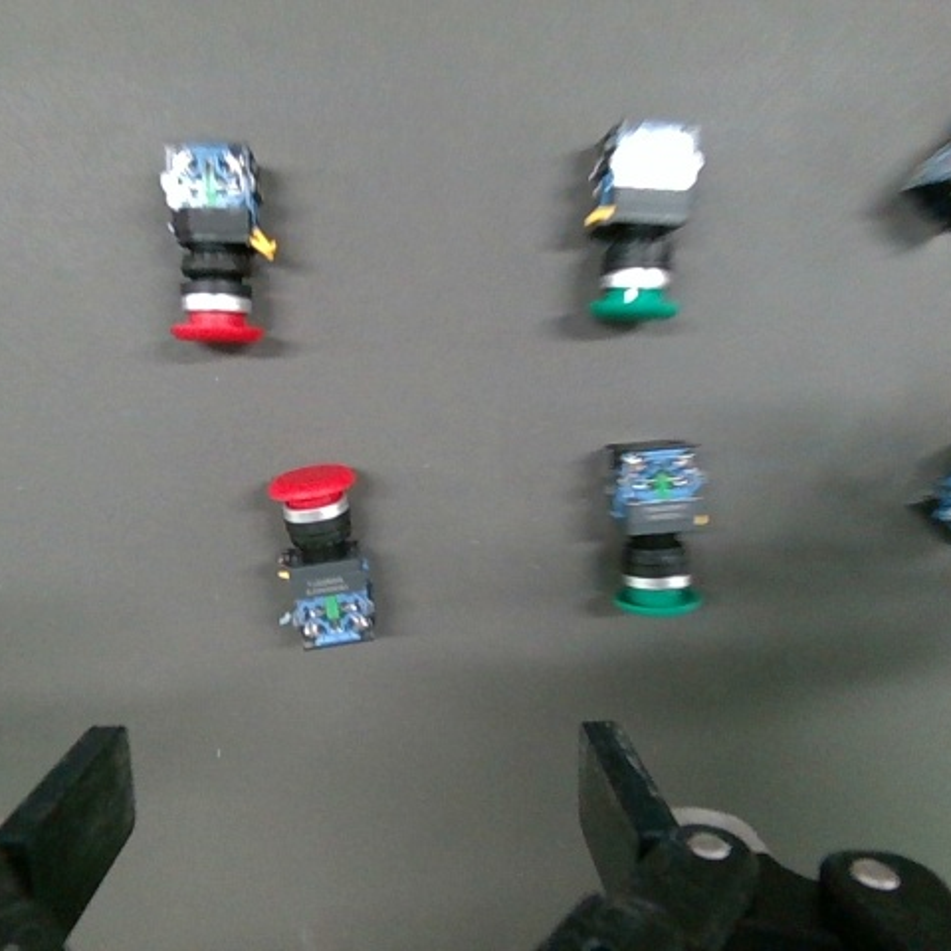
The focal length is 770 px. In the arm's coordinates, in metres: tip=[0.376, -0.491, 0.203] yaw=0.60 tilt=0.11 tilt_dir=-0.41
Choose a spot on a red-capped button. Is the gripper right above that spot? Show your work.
Red-capped button: pixel (314, 486)
Spot straight below the gripper: (360, 546)
Gap right in the picture ≈ -0.020 m
Gap up in the picture ≈ 0.032 m
Picture right, in the arm's axes = (cos(yaw), sin(yaw)) = (cos(0.60), sin(0.60)) = (0.825, 0.565)
Picture up, in the arm's axes = (-sin(yaw), cos(yaw)) = (-0.565, 0.825)
Move = gap right × picture right + gap up × picture up = -0.020 × (0.825, 0.565) + 0.032 × (-0.565, 0.825) = (-0.035, 0.015) m
Target = tip + move = (0.376, -0.491) + (-0.035, 0.015) = (0.341, -0.476) m
Distance to move = √((-0.035)² + 0.015²) = 0.038 m
Lined up (within 0.02 m)? 0.038 ≥ 0.02, so no
